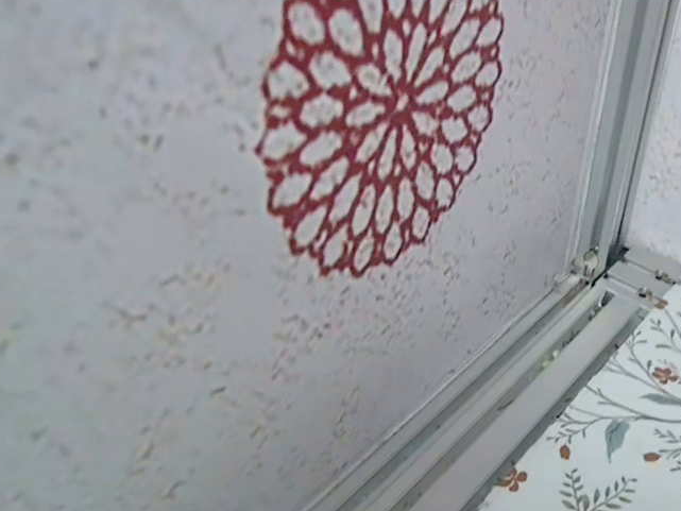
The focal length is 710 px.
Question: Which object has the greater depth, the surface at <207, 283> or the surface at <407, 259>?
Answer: surface at <407, 259>

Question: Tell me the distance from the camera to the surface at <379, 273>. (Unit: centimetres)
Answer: 37.8

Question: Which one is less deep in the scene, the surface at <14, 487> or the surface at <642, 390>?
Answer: surface at <14, 487>

